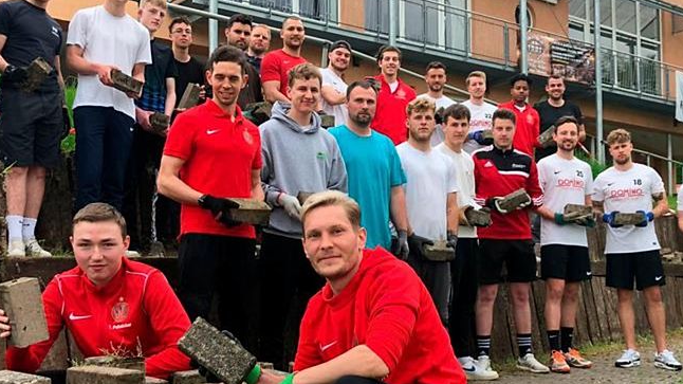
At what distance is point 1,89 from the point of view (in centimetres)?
497

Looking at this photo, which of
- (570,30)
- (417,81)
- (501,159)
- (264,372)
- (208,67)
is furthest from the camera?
(570,30)

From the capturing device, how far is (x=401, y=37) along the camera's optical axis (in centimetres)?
1492

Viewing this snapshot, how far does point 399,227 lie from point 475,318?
1335 mm

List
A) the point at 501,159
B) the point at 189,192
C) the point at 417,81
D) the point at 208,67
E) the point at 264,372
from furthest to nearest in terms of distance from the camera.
the point at 417,81 > the point at 501,159 > the point at 208,67 > the point at 189,192 > the point at 264,372

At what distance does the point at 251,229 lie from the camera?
4.34 m

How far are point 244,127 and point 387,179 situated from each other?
3.28ft

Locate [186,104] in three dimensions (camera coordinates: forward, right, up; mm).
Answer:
(5491, -1018, 576)

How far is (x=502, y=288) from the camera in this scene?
710 cm

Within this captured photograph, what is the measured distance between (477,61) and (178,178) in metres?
12.8

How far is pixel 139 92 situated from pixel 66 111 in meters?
0.53

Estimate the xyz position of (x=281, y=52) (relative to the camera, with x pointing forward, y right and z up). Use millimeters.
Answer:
(6313, -451, 1055)

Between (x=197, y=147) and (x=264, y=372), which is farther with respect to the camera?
(x=197, y=147)

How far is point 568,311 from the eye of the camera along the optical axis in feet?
21.4

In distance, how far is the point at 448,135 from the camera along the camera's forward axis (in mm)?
5866

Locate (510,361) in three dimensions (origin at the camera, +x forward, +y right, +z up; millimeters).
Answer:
(6592, 1365, -1369)

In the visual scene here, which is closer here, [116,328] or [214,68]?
[116,328]

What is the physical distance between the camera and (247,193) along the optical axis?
4478mm

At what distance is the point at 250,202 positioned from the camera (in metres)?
4.15

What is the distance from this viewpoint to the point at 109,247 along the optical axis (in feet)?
11.6

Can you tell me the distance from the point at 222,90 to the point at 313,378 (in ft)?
6.77

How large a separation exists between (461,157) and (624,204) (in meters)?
1.53

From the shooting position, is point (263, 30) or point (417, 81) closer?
point (263, 30)
